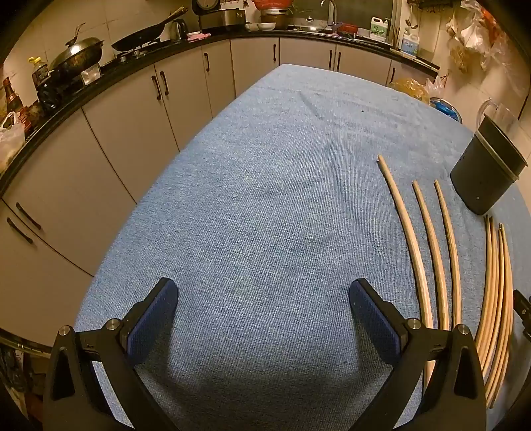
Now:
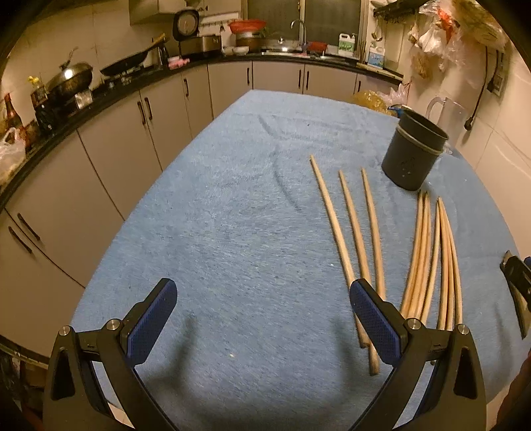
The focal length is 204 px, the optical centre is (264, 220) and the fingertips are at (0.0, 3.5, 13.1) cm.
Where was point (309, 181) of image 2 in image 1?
[383, 197]
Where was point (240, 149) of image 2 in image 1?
[281, 136]
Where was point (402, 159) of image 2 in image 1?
[481, 178]
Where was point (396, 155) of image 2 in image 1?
[473, 171]
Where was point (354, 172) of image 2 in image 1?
[428, 186]
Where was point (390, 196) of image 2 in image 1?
[464, 223]
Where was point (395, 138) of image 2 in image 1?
[475, 150]
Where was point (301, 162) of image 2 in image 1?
[368, 164]
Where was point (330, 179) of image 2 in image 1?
[406, 195]
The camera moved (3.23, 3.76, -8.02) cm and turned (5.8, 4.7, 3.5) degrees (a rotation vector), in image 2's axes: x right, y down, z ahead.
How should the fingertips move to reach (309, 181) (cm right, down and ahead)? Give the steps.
Same point in image 1: (383, 197)
Lens distortion: too large to triangulate
Depth by eye ≈ 24.0 cm
Right of the camera ≈ 5.4 cm
Down from the camera ≈ -4.8 cm
From the fingertips = (right, down, depth) − fingertips = (5.4, -4.8, 24.0) − (0.0, 3.5, 13.1) = (5.4, -8.3, 10.9) cm
Would the fingertips close on that exact spot? no
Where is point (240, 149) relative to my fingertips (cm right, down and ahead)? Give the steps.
Same point in image 1: (281, 136)
Lens distortion: too large to triangulate
Depth by eye ≈ 28.4 cm
Right of the camera ≈ -3.5 cm
Down from the camera ≈ -10.4 cm
From the fingertips = (right, down, depth) − fingertips = (-3.5, -10.4, 28.4) − (0.0, 3.5, 13.1) = (-3.5, -13.9, 15.3) cm
Would the fingertips close on that exact spot? no
